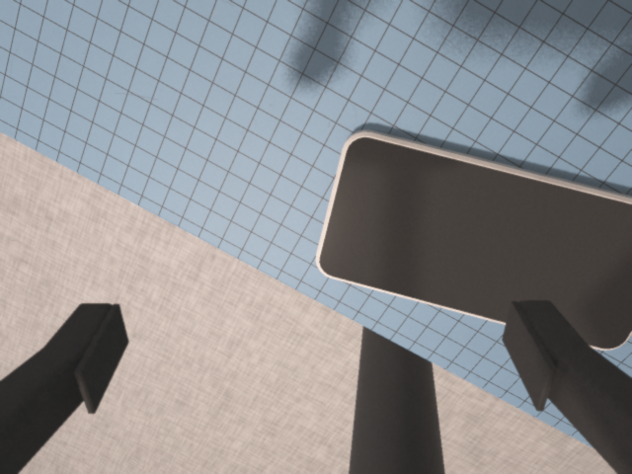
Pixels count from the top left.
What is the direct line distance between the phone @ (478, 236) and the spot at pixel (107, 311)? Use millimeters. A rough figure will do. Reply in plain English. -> The actual distance between the phone @ (478, 236) and the spot at pixel (107, 311) is close to 164 mm.
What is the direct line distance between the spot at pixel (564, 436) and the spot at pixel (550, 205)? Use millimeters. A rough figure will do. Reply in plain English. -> The actual distance between the spot at pixel (564, 436) and the spot at pixel (550, 205) is close to 1081 mm.
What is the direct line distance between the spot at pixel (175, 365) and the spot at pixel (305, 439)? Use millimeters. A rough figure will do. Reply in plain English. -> The actual distance between the spot at pixel (175, 365) and the spot at pixel (305, 439) is close to 366 mm.
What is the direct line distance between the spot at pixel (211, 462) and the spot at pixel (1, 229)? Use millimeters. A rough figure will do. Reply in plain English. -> The actual distance between the spot at pixel (211, 462) and the spot at pixel (1, 229) is close to 766 mm.
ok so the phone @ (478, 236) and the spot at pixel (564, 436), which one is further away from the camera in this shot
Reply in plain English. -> Between the phone @ (478, 236) and the spot at pixel (564, 436), the more distant from the lens is the spot at pixel (564, 436).
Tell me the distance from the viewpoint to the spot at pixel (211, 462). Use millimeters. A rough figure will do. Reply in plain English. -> The depth of the spot at pixel (211, 462) is 1279 mm.
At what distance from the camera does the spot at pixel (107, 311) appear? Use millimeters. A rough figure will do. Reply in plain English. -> The picture puts the spot at pixel (107, 311) at a depth of 128 mm.
